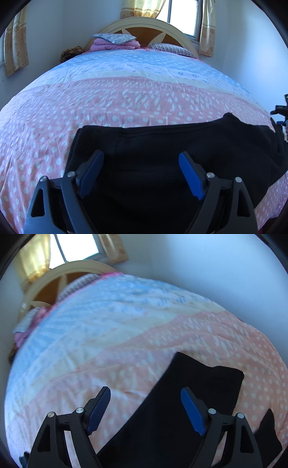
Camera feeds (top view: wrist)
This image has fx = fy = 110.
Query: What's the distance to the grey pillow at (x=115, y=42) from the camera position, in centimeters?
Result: 93.2 cm
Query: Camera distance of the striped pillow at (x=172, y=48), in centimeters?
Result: 119.4 cm
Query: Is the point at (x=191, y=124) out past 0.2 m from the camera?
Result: no
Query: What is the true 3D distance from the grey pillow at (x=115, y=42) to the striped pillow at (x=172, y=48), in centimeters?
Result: 76.2 cm
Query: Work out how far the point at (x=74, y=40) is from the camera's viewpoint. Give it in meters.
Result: 1.180 m
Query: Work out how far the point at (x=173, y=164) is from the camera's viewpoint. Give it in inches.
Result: 4.1 in
